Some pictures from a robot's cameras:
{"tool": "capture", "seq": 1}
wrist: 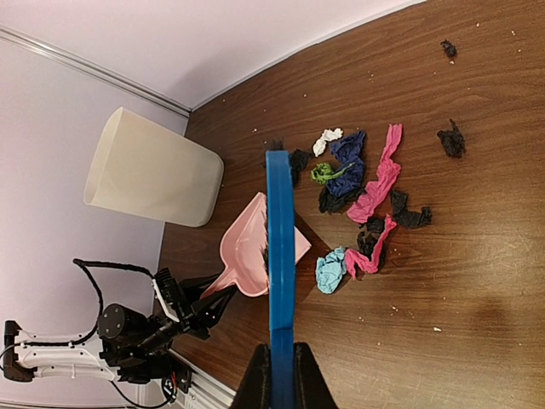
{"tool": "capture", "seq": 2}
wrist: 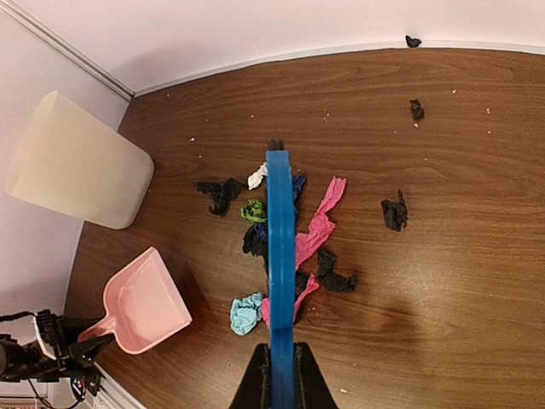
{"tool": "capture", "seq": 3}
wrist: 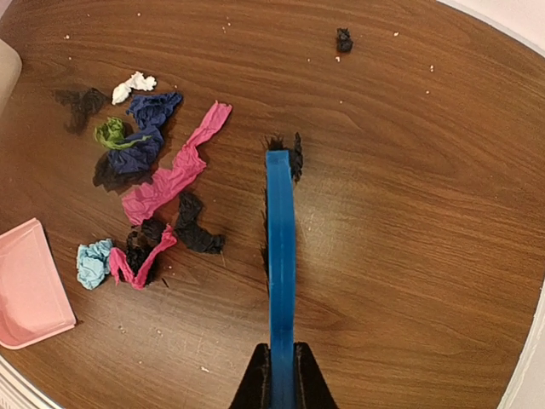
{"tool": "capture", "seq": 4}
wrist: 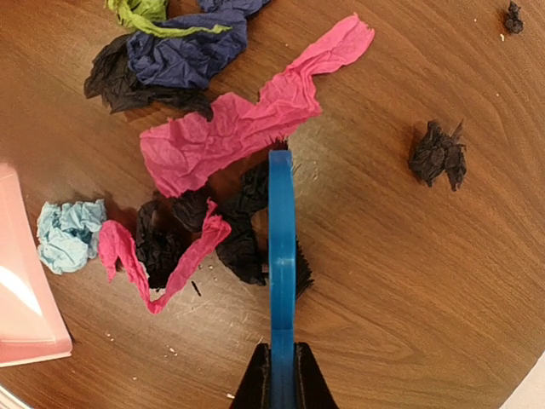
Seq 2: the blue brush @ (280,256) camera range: 3.3 inches
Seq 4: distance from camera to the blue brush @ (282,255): 3.2 inches
